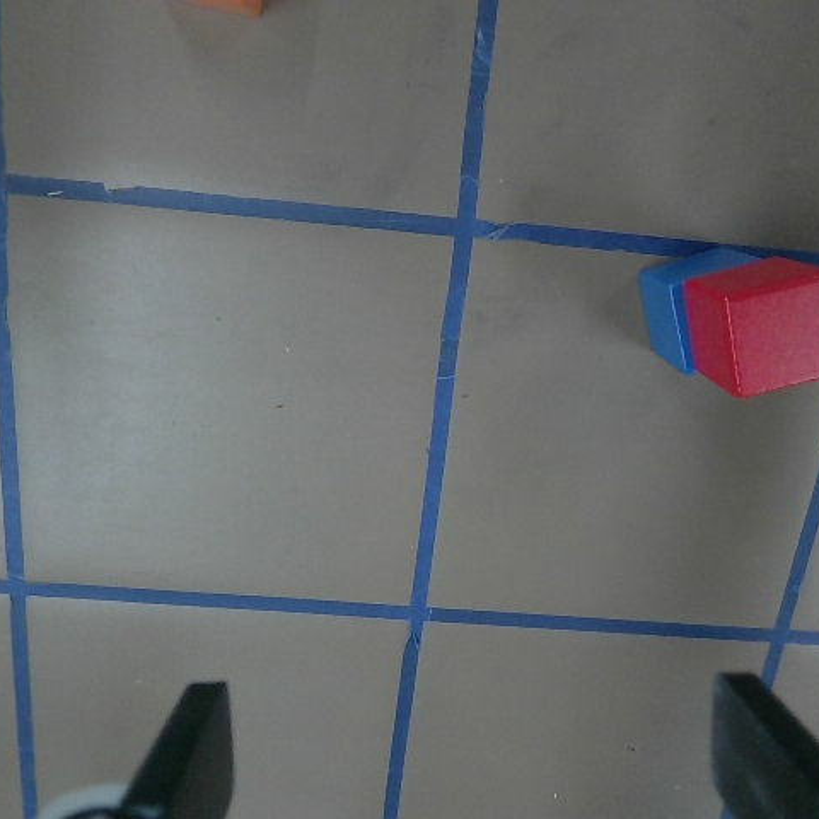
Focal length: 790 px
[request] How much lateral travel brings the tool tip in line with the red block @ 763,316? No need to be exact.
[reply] 14 cm right.
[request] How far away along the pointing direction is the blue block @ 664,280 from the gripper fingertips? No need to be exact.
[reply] 26 cm.
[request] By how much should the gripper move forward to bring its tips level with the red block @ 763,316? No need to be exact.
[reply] 20 cm.
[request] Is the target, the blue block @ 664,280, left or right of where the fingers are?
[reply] Right.
